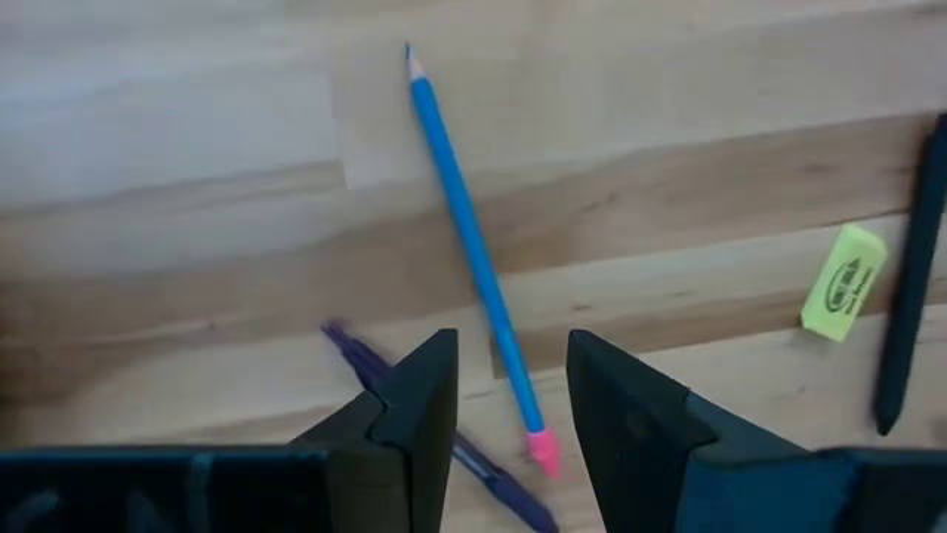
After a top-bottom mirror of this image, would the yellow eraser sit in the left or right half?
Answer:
right
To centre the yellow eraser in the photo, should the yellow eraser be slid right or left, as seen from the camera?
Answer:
left
